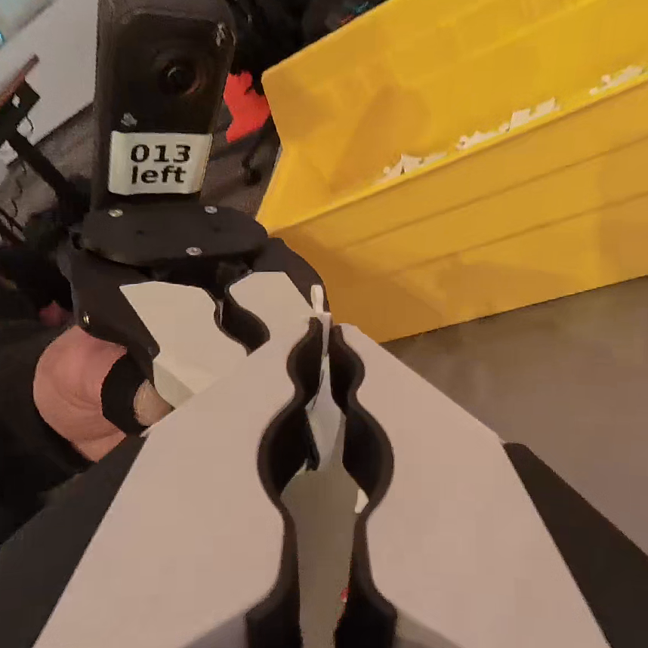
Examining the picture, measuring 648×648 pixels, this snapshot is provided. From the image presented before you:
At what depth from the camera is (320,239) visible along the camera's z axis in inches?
11.43

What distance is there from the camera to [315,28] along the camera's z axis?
80.6 cm

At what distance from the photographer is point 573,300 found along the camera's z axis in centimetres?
30.1

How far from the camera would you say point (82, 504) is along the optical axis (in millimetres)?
80

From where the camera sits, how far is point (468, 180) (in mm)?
254

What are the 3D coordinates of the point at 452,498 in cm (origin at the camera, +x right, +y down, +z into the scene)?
(1.8, 2.5, 8.3)

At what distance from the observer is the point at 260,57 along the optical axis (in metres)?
2.03

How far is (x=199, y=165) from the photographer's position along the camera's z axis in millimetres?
262

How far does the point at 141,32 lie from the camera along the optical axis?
0.682ft

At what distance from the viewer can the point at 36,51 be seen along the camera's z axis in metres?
4.43
